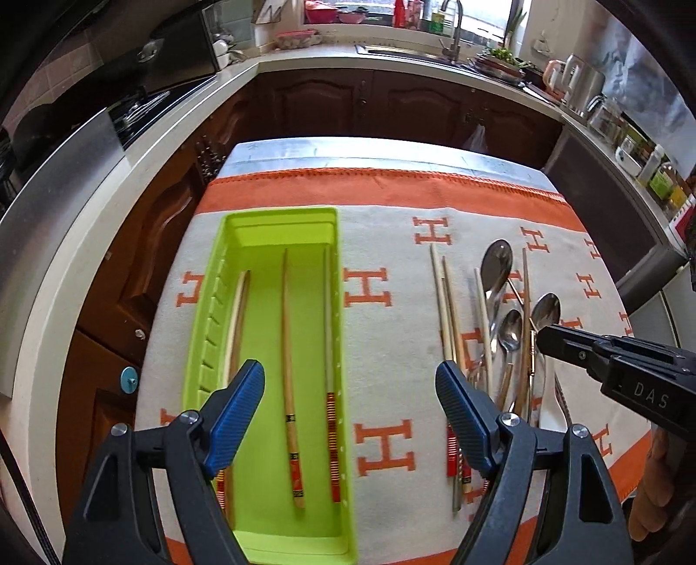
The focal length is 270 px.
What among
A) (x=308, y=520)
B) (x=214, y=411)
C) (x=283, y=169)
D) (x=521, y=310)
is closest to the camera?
(x=214, y=411)

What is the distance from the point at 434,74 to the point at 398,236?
706mm

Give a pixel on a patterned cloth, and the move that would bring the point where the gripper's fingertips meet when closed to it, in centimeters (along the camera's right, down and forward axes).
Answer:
(383, 244), offset (4.1, -9.2, 16.1)

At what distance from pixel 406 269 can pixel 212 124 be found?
50.1 centimetres

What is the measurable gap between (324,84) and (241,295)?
752mm

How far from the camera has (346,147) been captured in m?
0.410

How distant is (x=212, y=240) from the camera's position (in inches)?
11.30

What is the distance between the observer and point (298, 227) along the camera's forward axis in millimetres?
267

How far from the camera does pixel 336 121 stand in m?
0.743

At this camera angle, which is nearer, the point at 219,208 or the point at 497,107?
the point at 219,208

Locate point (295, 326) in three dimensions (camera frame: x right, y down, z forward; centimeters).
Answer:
(-4.6, 2.8, 23.5)

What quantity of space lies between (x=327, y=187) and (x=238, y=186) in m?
0.130

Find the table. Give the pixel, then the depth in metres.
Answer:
[392, 278], 0.269 metres

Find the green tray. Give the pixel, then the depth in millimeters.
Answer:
(279, 226), 264 millimeters

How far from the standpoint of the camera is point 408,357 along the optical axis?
227 mm

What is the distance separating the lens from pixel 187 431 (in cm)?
6.5

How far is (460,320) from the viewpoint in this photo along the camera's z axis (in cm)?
24.8

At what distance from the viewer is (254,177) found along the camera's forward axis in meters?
0.349

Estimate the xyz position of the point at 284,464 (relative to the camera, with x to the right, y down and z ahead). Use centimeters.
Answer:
(-4.8, 13.1, 17.4)
